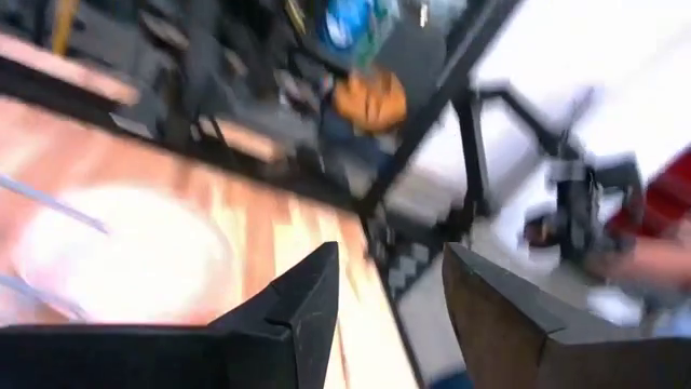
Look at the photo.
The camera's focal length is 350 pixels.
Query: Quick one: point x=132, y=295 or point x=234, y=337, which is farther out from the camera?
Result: Point x=132, y=295.
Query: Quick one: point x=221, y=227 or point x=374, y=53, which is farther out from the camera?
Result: Point x=374, y=53.
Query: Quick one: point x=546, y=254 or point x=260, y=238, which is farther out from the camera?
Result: Point x=546, y=254.
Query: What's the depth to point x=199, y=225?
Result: ~46.9 cm.
